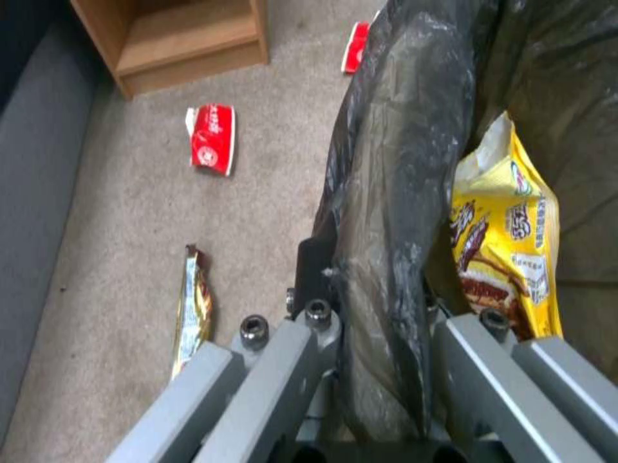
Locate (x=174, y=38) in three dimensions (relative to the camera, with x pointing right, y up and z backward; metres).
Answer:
(-0.363, 0.408, -0.858)

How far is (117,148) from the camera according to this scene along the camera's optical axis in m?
0.798

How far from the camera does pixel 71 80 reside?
79.9 cm

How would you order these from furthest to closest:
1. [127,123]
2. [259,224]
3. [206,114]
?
[127,123] > [206,114] > [259,224]

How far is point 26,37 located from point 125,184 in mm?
279

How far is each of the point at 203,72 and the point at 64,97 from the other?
329 mm

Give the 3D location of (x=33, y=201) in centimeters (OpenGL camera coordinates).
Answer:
(-53.7, 5.5, -61.9)

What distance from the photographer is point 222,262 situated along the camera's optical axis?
610mm

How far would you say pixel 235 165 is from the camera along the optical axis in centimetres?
71.6

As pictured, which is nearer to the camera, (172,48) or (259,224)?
(259,224)

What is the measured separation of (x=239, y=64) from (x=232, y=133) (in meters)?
0.220

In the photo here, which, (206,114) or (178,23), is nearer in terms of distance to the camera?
(206,114)

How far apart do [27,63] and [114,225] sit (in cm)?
29.8

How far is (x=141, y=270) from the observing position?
24.77 inches

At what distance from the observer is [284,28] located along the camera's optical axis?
3.041 ft

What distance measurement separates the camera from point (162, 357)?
21.36 inches

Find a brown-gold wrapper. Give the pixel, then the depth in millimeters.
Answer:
(192,308), 557 millimeters

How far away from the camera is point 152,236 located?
26.06 inches
